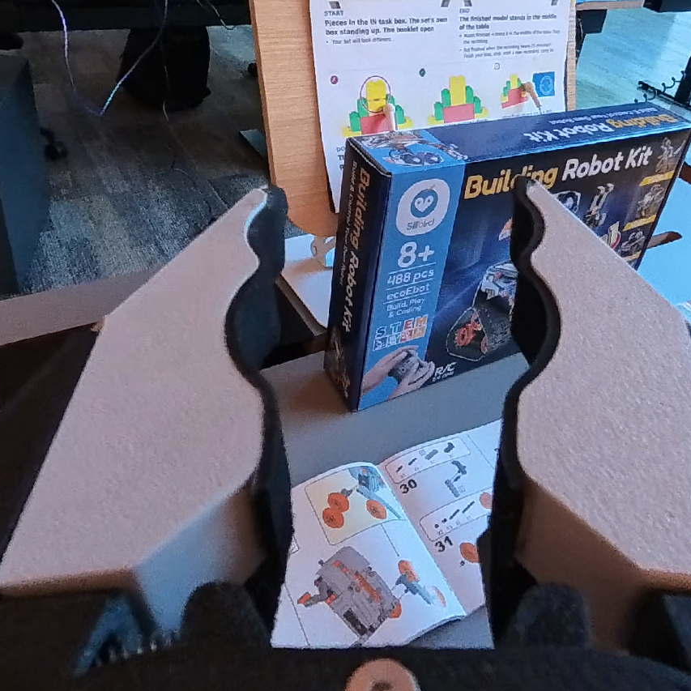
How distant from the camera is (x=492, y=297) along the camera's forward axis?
541 mm

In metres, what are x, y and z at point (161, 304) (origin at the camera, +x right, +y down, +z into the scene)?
(-0.027, -0.007, 0.101)

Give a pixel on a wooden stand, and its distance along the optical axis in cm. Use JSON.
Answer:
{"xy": [283, 77], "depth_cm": 46.6}

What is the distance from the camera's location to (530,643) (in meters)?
0.060

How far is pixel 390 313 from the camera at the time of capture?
49.3cm

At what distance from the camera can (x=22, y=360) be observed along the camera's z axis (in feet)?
1.884

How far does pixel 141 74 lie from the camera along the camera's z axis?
2.621m

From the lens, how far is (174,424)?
8.2 centimetres

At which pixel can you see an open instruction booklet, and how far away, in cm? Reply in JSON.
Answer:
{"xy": [384, 548], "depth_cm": 45.3}

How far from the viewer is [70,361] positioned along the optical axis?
92 millimetres

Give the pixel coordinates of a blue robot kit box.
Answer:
[502, 252]

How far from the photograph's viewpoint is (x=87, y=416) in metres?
0.085
